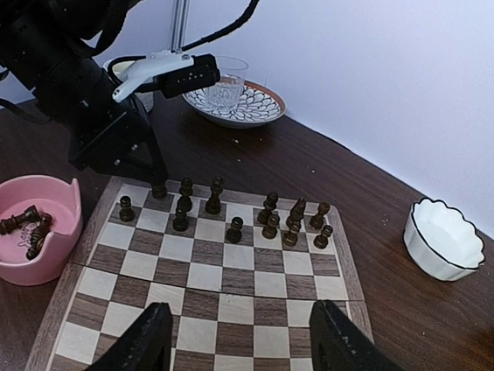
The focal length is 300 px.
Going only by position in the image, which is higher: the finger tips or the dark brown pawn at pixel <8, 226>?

The dark brown pawn at pixel <8, 226> is higher in the image.

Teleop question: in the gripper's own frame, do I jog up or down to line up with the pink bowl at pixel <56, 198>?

In the gripper frame, the vertical direction toward the pink bowl at pixel <56, 198> is down.

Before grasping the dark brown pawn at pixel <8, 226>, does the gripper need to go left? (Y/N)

Y

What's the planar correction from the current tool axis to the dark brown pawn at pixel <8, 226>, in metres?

You'd move 0.246 m to the left and 0.077 m down.

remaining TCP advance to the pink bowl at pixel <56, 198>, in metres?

About 0.193 m, forward only.

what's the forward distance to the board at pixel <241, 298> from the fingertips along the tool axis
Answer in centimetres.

I'd say 11.0 cm.

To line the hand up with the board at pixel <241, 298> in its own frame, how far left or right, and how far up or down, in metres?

In the end effector's frame, pointing the fingers straight at the board at pixel <241, 298> calls for a shift of 0.002 m to the right and 0.123 m down.

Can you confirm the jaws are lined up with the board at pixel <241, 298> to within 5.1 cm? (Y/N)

N

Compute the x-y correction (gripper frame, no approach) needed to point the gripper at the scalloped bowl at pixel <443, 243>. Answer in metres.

The sideways and vertical offset from the gripper's axis to the scalloped bowl at pixel <443, 243> is 0.315 m to the right and 0.179 m down.

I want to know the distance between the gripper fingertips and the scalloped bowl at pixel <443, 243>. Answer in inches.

16.8 in in a straight line.

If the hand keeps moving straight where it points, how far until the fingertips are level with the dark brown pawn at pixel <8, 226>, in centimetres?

Still 13.3 cm.

